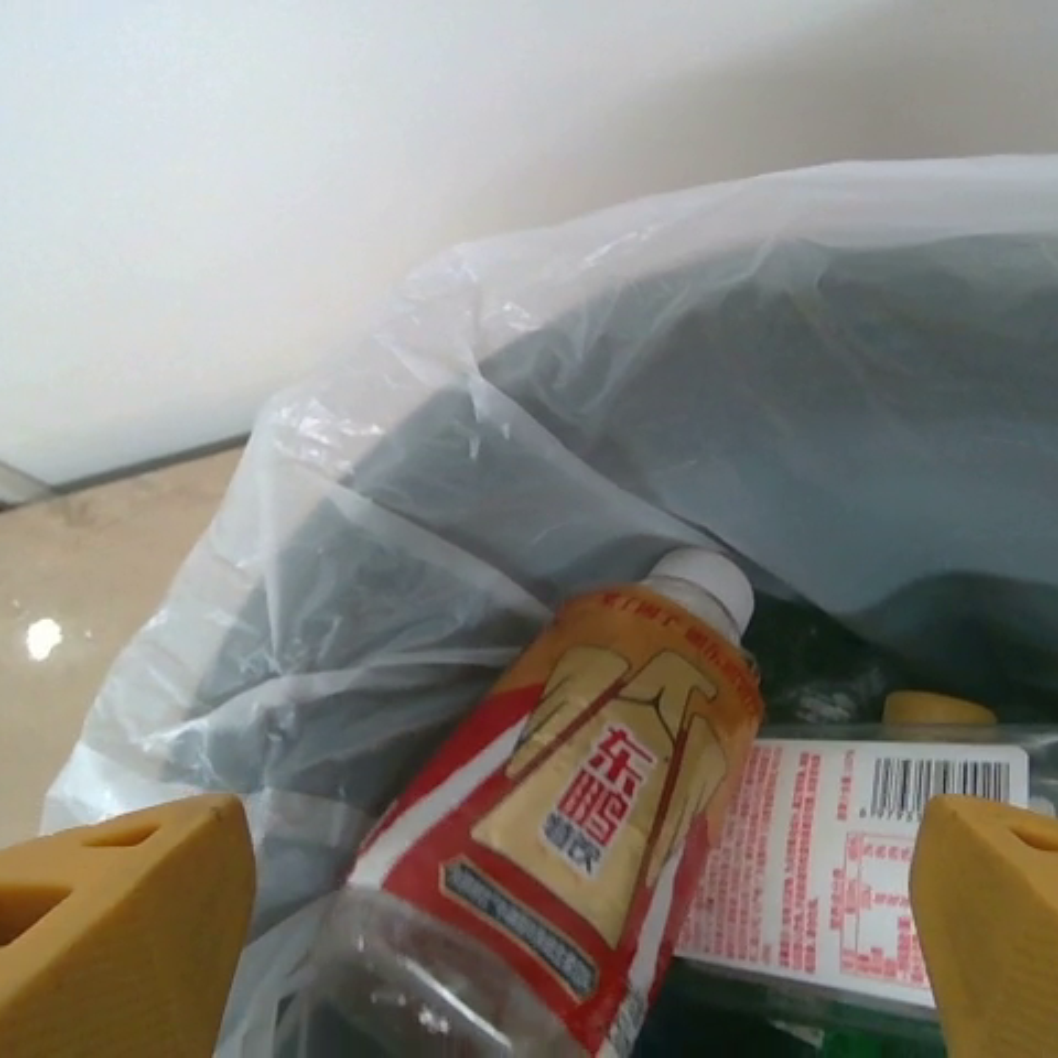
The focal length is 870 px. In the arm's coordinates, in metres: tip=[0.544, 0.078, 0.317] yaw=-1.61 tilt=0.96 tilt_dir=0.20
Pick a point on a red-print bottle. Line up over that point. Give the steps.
Red-print bottle: pixel (869, 871)
Where the gripper would land: (758, 894)
Offset right in the image ≈ 0.025 m
Offset up in the image ≈ 0.003 m
Image right, in the arm's axes = (cos(yaw), sin(yaw)) = (cos(-1.61), sin(-1.61)) = (-0.039, -0.999)
Image up, in the arm's axes = (-sin(yaw), cos(yaw)) = (0.999, -0.039)
Move = offset right × image right + offset up × image up = 0.025 × (-0.039, -0.999) + 0.003 × (0.999, -0.039) = (0.002, -0.025) m
Goal = tip + move = (0.544, 0.078) + (0.002, -0.025) = (0.546, 0.053) m
Distance to move = √(0.002² + (-0.025)²) = 0.025 m
Lined up before moving (within 0.02 m)? 0.025 ≥ 0.02, so no
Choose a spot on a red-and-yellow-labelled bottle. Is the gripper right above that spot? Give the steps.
Red-and-yellow-labelled bottle: pixel (583, 816)
Where the gripper would land: (758, 894)
Offset right in the image ≈ -0.024 m
Offset up in the image ≈ 0.011 m
Image right, in the arm's axes = (cos(yaw), sin(yaw)) = (cos(-1.61), sin(-1.61)) = (-0.039, -0.999)
Image up, in the arm's axes = (-sin(yaw), cos(yaw)) = (0.999, -0.039)
Move = offset right × image right + offset up × image up = -0.024 × (-0.039, -0.999) + 0.011 × (0.999, -0.039) = (0.012, 0.024) m
Goal = tip + move = (0.544, 0.078) + (0.012, 0.024) = (0.556, 0.102) m
Distance to move = √(0.012² + 0.024²) = 0.027 m
Lined up (within 0.02 m)? 0.027 ≥ 0.02, so no
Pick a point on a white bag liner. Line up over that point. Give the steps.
White bag liner: pixel (649, 287)
Where the gripper would land: (758, 894)
Offset right in the image ≈ 0.003 m
Offset up in the image ≈ 0.097 m
Image right, in the arm's axes = (cos(yaw), sin(yaw)) = (cos(-1.61), sin(-1.61)) = (-0.039, -0.999)
Image up, in the arm's axes = (-sin(yaw), cos(yaw)) = (0.999, -0.039)
Move = offset right × image right + offset up × image up = 0.003 × (-0.039, -0.999) + 0.097 × (0.999, -0.039) = (0.097, -0.007) m
Goal = tip + move = (0.544, 0.078) + (0.097, -0.007) = (0.641, 0.071) m
Distance to move = √(0.097² + (-0.007)²) = 0.097 m
Lined up before moving (within 0.02 m)? 0.097 ≥ 0.02, so no
